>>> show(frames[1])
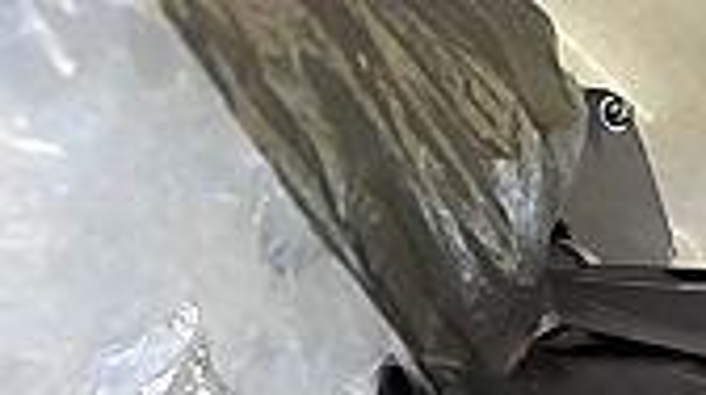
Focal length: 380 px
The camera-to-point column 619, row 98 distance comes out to 54.5 cm.
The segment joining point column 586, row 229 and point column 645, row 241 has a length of 11.3 cm.
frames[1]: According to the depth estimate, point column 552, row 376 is 18.4 cm from the camera.
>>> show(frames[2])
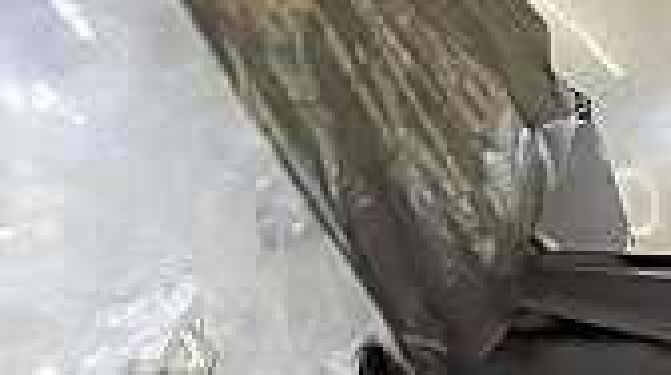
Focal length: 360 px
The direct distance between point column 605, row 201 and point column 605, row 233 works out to 4.9 cm.
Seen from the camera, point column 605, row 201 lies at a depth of 55.0 cm.
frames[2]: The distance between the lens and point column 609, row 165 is 58.4 cm.
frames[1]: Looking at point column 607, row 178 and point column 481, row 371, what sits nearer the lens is point column 481, row 371.
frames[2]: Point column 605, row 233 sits 54.4 cm from the camera.
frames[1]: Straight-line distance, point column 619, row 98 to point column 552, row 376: 51.3 cm.
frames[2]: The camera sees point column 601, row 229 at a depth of 54.0 cm.
